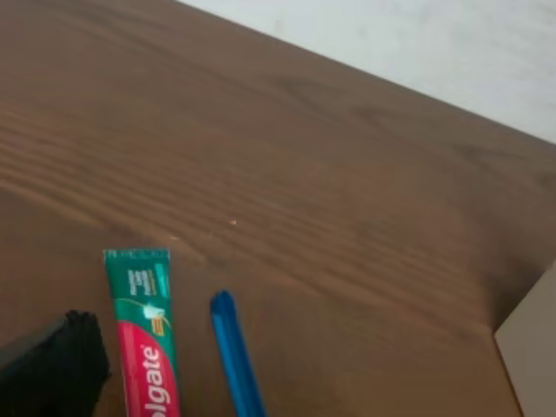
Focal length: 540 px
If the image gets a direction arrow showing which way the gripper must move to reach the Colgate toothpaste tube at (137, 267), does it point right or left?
left
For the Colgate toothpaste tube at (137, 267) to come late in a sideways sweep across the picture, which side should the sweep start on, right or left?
right
